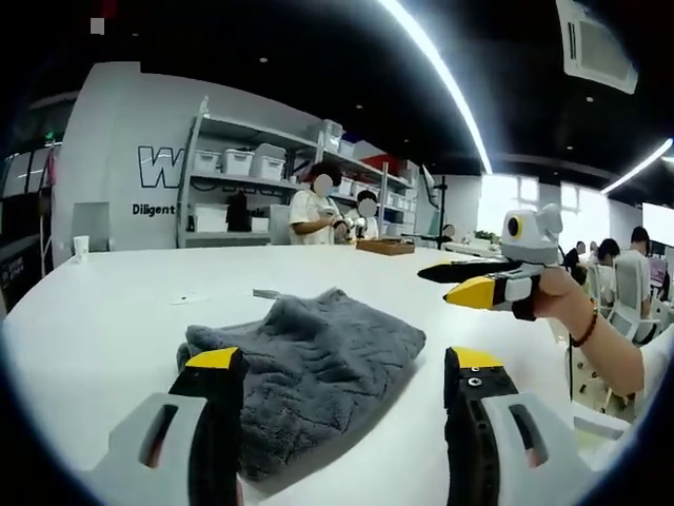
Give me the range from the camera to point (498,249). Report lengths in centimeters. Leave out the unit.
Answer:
270
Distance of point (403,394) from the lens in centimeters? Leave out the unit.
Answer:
19
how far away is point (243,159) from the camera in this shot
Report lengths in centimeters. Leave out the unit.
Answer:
185
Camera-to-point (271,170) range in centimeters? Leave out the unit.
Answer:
211
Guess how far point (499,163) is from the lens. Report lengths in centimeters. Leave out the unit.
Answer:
416
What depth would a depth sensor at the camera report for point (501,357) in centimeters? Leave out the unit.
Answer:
24
